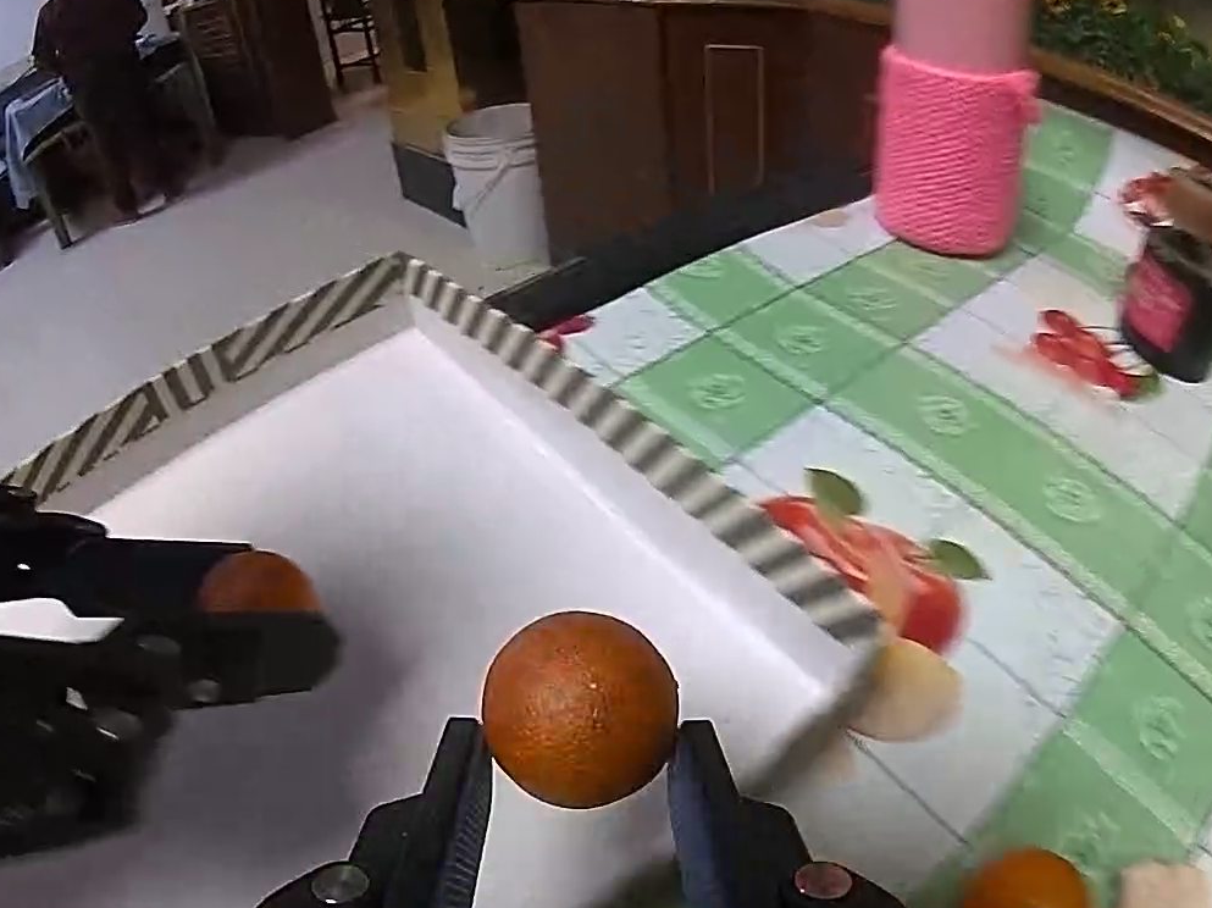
> gripper aperture needed for the orange at <577, 708>? Tell me briefly.
Close to 1.2 inches.
> Can you see whether the pink bottle at <957, 86> or the orange at <577, 708> is farther from the camera? Tell me briefly.
The pink bottle, by depth.
